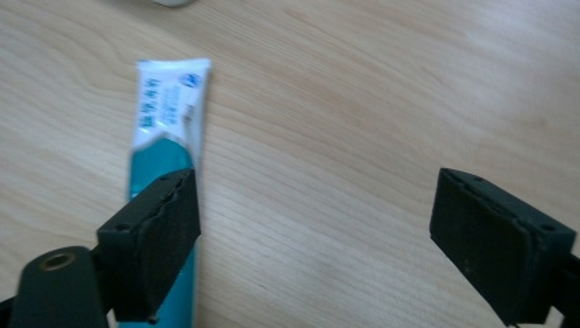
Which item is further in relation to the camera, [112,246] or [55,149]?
[55,149]

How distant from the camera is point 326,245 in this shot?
0.16 metres

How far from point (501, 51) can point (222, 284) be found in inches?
11.10

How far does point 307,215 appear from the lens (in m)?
0.17

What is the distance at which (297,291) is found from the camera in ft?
0.49

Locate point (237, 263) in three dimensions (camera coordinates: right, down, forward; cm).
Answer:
(-2.7, 5.1, 15.3)

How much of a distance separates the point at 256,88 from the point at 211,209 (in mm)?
88

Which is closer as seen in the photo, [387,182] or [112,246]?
[112,246]

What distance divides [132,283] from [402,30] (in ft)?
0.85

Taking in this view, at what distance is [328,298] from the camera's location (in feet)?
0.49

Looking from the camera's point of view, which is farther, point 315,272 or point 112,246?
point 315,272

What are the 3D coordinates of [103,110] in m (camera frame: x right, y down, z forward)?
(-0.114, -0.033, 0.181)

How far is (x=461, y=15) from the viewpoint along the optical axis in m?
0.26

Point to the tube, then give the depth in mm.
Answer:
(164,129), 160 mm

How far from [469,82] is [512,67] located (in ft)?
0.16

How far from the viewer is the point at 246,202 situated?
6.59 inches

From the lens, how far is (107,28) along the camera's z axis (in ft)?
0.68

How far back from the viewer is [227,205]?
0.17 m
